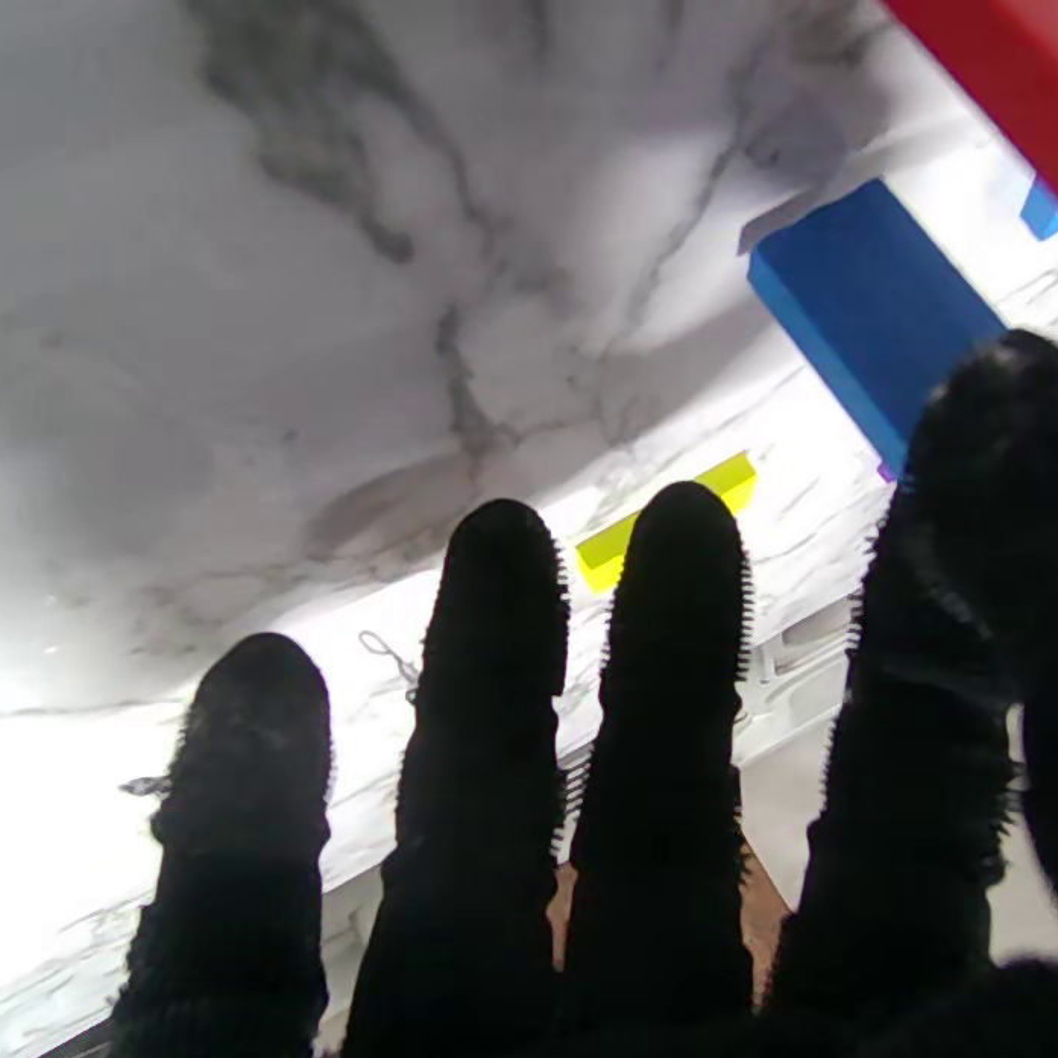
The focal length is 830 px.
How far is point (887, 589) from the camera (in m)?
0.115
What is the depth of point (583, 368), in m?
0.115
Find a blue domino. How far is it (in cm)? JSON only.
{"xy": [881, 311], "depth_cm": 10.0}
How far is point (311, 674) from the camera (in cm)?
11.1
